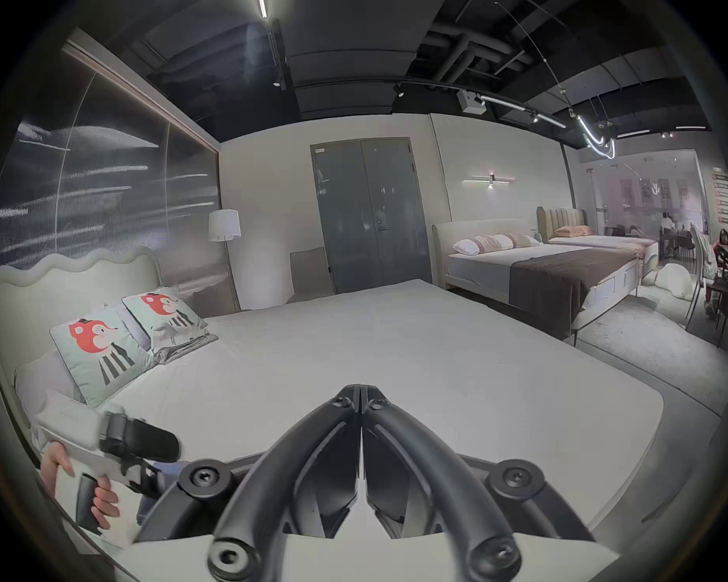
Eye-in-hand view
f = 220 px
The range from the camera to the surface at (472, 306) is 0.84 m.
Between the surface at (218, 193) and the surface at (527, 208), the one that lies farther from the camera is the surface at (527, 208).
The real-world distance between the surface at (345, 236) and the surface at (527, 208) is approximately 3.32 m.
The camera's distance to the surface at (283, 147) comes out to 2.57 m.
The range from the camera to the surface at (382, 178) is 2.85 m.
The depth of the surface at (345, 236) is 2.94 m.
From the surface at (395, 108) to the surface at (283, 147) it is 1.79 m.
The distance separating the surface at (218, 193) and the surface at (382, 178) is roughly 2.33 m.
